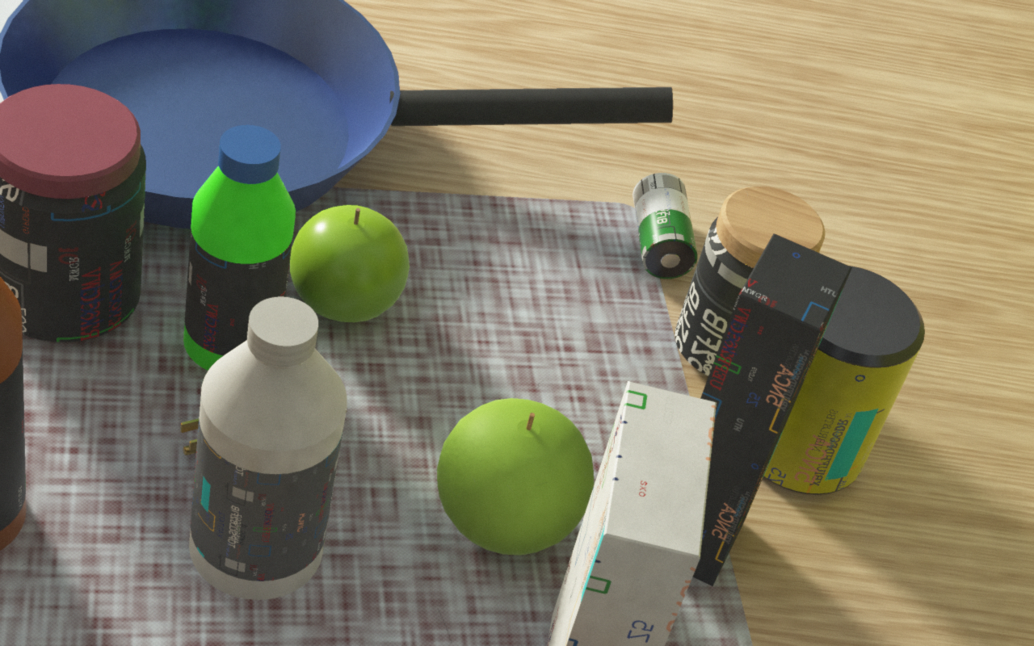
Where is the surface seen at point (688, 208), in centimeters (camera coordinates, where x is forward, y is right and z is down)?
(109.1, 10.5, -7.0)

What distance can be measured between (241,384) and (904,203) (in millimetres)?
553

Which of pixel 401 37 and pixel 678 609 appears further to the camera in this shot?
pixel 401 37

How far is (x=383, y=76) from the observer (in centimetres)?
111.0

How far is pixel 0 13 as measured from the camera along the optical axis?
2572 mm

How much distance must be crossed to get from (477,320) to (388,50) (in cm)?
20.1

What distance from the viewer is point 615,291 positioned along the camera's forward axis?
106.5cm

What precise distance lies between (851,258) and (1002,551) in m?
0.231

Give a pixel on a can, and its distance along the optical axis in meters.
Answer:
(848, 387), 0.912 meters

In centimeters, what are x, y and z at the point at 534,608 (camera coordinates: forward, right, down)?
(88.9, 0.9, 14.2)

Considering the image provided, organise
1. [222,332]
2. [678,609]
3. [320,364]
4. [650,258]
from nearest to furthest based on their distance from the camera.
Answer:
[678,609] → [320,364] → [222,332] → [650,258]

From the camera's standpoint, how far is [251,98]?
112.5 cm

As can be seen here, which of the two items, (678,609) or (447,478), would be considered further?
(447,478)

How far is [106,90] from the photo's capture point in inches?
43.53

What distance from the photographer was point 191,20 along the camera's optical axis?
3.816 feet

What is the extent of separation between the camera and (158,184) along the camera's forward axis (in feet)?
3.456

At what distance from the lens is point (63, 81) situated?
1104 mm

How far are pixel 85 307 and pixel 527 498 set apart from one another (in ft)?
0.855
